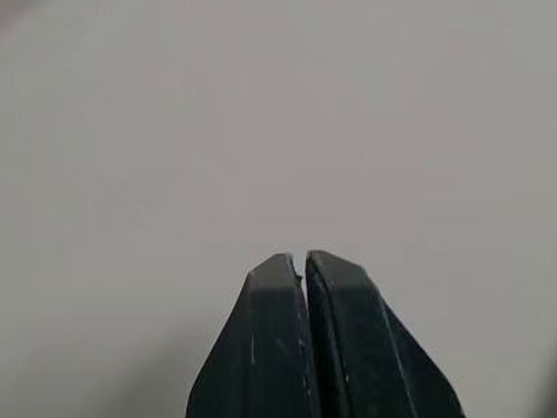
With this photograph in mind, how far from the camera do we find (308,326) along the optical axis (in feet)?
0.240

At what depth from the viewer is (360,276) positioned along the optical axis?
81mm

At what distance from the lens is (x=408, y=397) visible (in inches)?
2.47

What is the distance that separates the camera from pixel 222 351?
0.071 m

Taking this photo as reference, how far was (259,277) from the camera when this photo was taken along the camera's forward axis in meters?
0.083

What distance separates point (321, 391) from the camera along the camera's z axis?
70mm

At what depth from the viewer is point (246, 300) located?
0.257 feet
